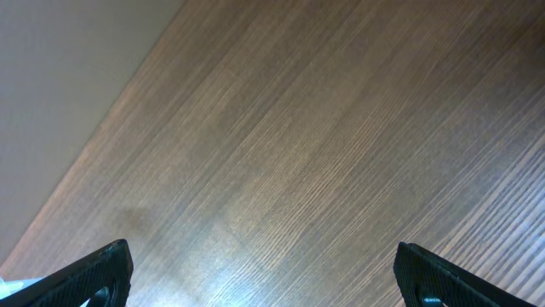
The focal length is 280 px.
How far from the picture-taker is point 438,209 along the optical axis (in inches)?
11.51

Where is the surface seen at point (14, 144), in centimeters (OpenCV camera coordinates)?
(-38.4, -1.2, 41.0)

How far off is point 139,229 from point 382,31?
439 mm

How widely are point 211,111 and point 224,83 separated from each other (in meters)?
0.045

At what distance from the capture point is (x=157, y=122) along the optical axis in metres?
0.440

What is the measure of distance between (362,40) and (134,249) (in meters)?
0.436

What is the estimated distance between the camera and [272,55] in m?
0.394

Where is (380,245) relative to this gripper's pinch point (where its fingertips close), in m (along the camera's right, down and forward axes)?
(0.122, 0.068, 0.210)

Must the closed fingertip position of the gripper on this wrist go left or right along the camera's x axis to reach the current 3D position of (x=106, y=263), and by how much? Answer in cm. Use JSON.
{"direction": "left", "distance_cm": 4.7}

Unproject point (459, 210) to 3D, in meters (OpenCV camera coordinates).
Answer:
(0.198, 0.060, 0.286)

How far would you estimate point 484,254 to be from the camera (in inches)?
10.74

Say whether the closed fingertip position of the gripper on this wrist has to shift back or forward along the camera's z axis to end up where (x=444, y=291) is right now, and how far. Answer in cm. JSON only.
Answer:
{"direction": "back", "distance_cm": 2.4}

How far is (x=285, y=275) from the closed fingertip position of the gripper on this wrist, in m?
0.264

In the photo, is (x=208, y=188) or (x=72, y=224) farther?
(x=72, y=224)

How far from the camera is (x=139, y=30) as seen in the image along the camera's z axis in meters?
0.443

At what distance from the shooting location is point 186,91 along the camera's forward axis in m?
0.432

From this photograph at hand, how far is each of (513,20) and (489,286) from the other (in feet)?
1.206

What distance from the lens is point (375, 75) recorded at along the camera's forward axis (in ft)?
1.117

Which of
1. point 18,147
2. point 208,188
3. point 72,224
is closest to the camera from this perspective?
point 208,188

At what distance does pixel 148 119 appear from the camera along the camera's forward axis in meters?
0.448

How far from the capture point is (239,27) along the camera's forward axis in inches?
16.59

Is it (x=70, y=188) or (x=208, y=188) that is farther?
(x=70, y=188)

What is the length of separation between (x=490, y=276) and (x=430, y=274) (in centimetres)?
27.2

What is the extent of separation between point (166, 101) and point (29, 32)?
183 millimetres

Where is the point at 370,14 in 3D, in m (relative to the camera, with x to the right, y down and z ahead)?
(0.130, -0.180, 0.357)

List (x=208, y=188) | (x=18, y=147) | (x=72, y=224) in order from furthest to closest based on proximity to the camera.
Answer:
(x=72, y=224)
(x=18, y=147)
(x=208, y=188)

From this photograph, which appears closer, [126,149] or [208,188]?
[208,188]
